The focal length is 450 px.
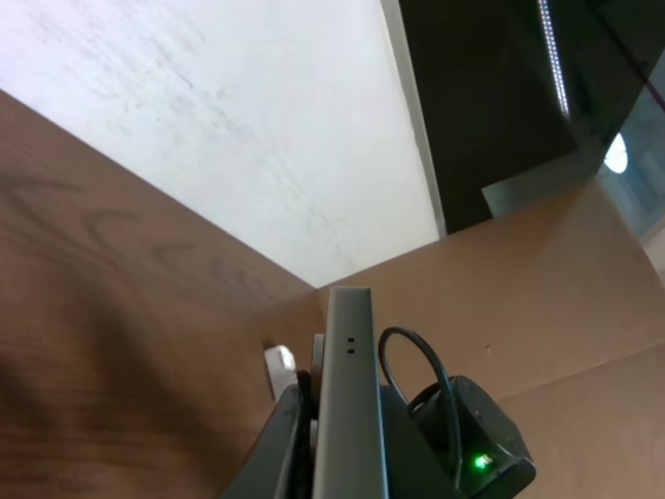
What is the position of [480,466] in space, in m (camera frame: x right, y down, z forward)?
(0.078, 0.114, 0.232)

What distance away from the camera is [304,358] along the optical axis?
0.940 m

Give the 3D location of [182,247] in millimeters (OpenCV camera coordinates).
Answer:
(-207, -3, 634)

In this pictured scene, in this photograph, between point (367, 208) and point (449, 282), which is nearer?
point (367, 208)

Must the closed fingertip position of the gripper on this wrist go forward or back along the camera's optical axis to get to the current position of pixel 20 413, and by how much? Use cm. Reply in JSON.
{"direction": "forward", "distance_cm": 23.0}

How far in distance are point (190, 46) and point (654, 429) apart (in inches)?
41.86

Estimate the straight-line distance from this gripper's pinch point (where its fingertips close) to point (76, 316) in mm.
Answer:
388

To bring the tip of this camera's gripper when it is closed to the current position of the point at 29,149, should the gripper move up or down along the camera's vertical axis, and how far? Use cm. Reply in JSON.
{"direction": "up", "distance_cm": 12.8}

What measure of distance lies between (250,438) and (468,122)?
0.594 meters

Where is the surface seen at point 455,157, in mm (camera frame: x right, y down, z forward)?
(230, -172, 831)

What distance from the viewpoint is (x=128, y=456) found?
1.315ft

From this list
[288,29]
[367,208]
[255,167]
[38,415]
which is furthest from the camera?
[367,208]

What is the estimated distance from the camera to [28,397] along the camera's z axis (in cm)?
33.5

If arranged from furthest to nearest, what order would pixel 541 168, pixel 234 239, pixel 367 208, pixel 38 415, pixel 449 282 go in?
pixel 449 282 > pixel 541 168 > pixel 367 208 > pixel 234 239 > pixel 38 415

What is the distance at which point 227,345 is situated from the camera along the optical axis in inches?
25.74

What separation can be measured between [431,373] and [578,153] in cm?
60.1

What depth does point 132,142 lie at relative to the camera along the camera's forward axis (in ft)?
1.779

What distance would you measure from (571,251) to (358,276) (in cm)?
52.7

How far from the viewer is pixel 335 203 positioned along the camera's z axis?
2.743 feet

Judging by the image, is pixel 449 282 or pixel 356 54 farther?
pixel 449 282

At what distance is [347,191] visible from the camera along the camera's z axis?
0.812 m

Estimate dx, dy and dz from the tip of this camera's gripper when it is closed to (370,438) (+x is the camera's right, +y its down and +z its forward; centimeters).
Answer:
(0.2, -0.6, -2.8)

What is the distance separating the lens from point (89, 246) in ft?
1.507

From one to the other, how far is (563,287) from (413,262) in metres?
0.359

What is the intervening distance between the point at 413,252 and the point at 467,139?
0.434 m

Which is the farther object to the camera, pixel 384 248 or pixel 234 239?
pixel 384 248

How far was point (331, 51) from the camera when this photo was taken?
51.8 centimetres
